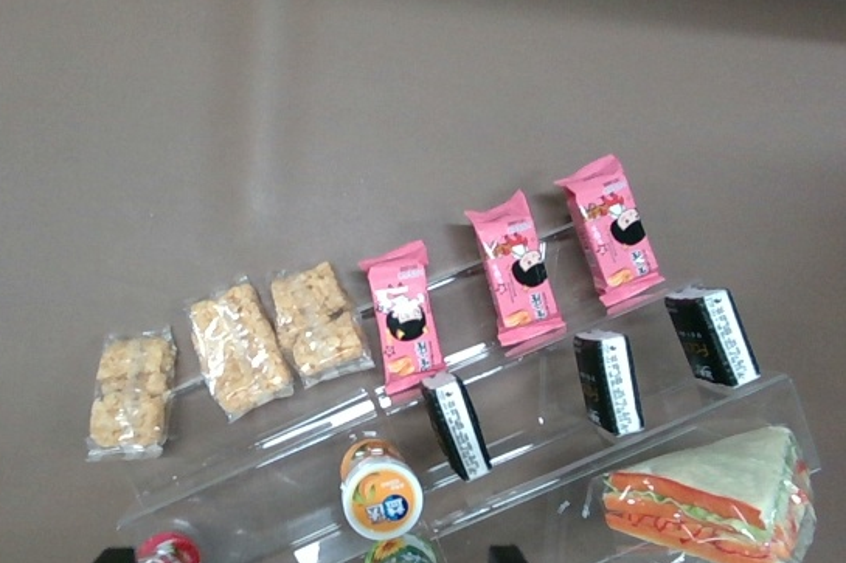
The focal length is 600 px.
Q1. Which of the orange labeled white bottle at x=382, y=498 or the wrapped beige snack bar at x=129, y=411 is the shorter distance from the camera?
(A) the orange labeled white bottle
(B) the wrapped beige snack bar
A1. A

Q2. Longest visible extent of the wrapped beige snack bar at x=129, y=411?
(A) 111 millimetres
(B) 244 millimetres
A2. A

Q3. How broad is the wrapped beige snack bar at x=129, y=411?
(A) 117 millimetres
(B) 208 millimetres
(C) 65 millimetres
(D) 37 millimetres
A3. C

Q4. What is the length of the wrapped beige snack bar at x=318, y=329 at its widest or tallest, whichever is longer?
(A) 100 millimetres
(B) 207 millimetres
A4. A

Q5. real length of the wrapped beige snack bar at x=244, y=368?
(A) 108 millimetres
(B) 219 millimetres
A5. A

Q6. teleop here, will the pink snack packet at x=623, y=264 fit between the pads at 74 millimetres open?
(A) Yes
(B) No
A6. A

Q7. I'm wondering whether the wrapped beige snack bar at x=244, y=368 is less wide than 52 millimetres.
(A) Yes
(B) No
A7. B

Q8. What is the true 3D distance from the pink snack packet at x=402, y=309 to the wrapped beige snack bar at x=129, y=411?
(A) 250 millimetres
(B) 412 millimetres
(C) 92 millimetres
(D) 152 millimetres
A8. A

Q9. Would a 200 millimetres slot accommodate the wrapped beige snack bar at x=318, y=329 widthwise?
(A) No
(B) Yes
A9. B

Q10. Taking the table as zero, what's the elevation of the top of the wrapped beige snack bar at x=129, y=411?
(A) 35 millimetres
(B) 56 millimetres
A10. B

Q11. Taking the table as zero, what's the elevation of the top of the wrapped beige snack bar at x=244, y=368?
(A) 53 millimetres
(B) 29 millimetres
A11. A

